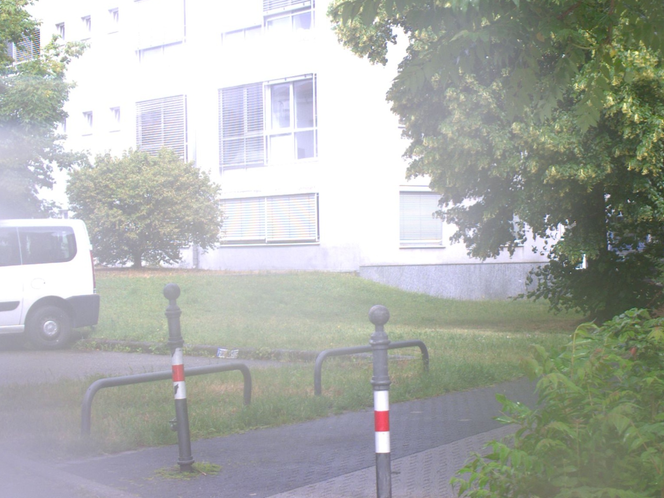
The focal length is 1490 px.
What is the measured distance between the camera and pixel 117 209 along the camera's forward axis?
121 feet

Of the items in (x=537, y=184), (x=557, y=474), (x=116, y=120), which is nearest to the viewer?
(x=557, y=474)

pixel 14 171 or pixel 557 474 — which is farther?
pixel 14 171

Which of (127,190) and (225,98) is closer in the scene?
(127,190)

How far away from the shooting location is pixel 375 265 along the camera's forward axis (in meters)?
37.4

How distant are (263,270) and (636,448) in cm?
3252

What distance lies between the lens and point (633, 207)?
20.5 meters

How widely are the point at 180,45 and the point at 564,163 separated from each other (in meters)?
25.3

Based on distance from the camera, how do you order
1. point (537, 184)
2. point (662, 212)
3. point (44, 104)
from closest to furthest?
point (662, 212)
point (537, 184)
point (44, 104)

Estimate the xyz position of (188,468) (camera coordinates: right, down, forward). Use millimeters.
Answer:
(-870, 1323, 9048)

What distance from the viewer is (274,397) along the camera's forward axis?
12.6 m

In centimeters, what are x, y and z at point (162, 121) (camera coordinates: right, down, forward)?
(-513, -383, 4493)

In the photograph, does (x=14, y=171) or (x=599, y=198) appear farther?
(x=14, y=171)

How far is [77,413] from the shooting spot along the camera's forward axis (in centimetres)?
1139

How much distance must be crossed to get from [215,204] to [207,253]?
5984mm

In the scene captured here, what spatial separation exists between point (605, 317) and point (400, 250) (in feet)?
47.6

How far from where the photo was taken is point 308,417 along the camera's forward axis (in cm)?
1145

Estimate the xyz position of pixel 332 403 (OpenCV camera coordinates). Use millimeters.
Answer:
(2, 1245, 12114)

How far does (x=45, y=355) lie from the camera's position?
20603mm

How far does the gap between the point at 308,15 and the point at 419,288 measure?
779 cm

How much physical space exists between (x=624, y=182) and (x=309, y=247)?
1972 centimetres

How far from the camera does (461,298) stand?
34.6 meters

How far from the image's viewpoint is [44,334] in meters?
21.8
